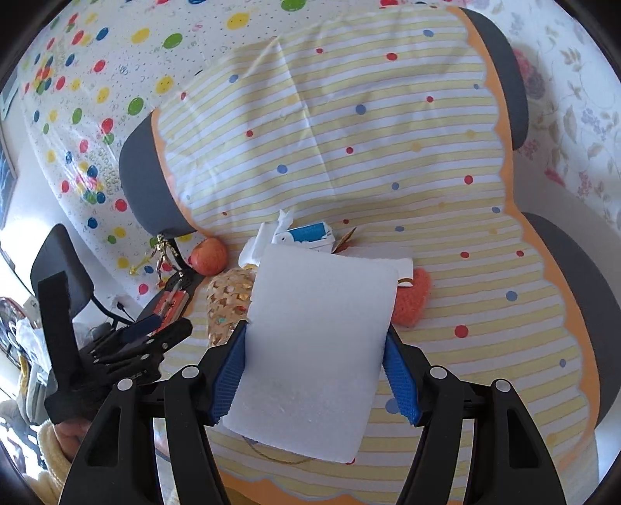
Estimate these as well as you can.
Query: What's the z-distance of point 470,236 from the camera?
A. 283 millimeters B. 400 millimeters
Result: A
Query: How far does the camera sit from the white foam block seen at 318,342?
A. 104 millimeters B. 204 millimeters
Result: A
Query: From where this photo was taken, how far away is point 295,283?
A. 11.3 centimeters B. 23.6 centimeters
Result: A
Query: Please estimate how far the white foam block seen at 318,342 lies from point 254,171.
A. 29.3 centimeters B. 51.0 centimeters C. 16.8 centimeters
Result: A
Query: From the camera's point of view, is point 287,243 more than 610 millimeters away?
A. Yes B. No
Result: B
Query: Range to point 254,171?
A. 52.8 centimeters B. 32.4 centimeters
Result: B
